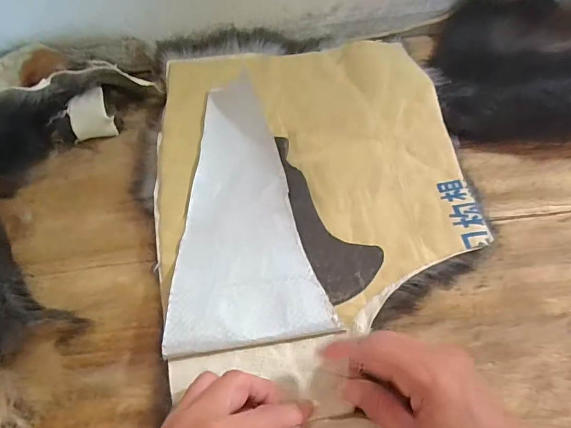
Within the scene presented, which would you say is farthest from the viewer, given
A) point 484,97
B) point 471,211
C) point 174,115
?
point 174,115

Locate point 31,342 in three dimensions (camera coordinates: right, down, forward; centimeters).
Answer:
(-17.3, 8.7, 28.4)

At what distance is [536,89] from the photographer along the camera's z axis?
1.234 ft

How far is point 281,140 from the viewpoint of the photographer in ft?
1.286

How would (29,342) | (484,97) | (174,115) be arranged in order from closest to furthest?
(29,342) < (484,97) < (174,115)

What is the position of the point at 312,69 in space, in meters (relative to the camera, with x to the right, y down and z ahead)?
(0.030, -0.159, 0.459)

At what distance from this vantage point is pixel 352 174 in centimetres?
38.3

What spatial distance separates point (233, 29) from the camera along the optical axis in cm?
48.6

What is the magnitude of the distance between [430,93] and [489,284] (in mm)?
191

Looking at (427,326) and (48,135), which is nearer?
(427,326)

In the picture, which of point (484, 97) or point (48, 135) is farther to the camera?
point (48, 135)

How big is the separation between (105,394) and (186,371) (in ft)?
0.210

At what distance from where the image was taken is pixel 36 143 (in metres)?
0.421

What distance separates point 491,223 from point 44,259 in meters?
0.390

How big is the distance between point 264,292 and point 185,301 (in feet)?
0.194

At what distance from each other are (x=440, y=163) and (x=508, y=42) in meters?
0.218

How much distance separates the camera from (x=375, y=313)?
1.013ft

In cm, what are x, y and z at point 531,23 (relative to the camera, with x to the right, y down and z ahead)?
(28.6, -22.2, 48.7)

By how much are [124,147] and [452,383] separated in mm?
373

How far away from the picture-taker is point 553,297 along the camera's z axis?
0.313m

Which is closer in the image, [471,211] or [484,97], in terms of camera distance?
[471,211]

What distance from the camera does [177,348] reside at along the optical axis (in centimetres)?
29.3

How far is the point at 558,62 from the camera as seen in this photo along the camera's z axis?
0.430 metres
